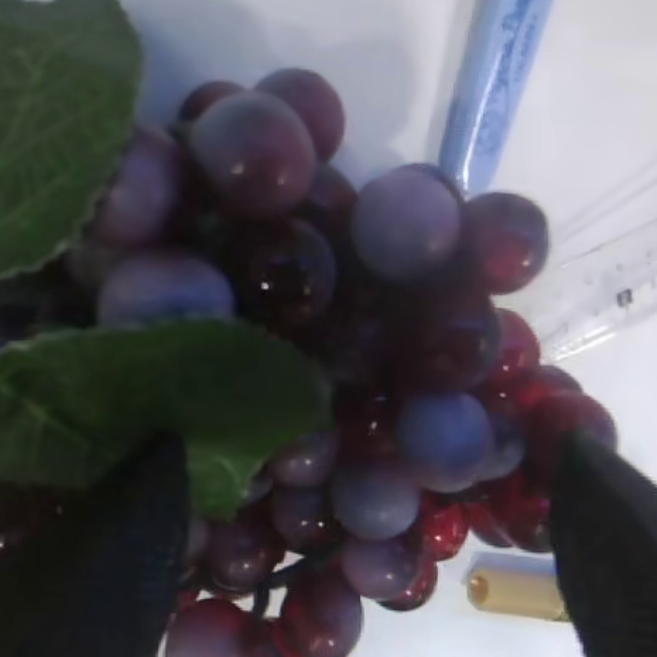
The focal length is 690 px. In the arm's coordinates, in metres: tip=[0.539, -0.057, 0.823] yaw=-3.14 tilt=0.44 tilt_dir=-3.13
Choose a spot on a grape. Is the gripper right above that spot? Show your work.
Grape: at (305, 91)
Where the gripper would land: (328, 423)
Offset right in the picture ~ 0.001 m
Offset up in the picture ~ 0.062 m
Picture right, in the arm's axes = (cos(yaw), sin(yaw)) = (cos(-3.14), sin(-3.14)) = (-1.000, -0.002)
Picture up, in the arm's axes = (-sin(yaw), cos(yaw)) = (0.002, -1.000)
Move = offset right * picture right + offset up * picture up = 0.001 * (-1.000, -0.002) + 0.062 * (0.002, -1.000) = (-0.001, -0.062) m
Target = tip + move = (0.539, -0.057) + (-0.001, -0.062) = (0.538, -0.119) m
Distance to move = sqrt((-0.001)**2 + (-0.062)**2) = 0.062 m
Lined up (within 0.02 m)? 0.062 >= 0.02, so no
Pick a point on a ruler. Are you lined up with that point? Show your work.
Ruler: at (654, 267)
Where the gripper would land: (328, 423)
Offset right in the picture ~ 0.120 m
Offset up in the picture ~ 0.007 m
Picture right, in the arm's axes = (cos(yaw), sin(yaw)) = (cos(-3.14), sin(-3.14)) = (-1.000, -0.002)
Picture up, in the arm's axes = (-sin(yaw), cos(yaw)) = (0.002, -1.000)
Move = offset right * picture right + offset up * picture up = 0.120 * (-1.000, -0.002) + 0.007 * (0.002, -1.000) = (-0.120, -0.007) m
Target = tip + move = (0.539, -0.057) + (-0.120, -0.007) = (0.419, -0.064) m
Distance to move = sqrt((-0.120)**2 + (-0.007)**2) = 0.120 m
Lined up (within 0.02 m)? 0.120 >= 0.02, so no
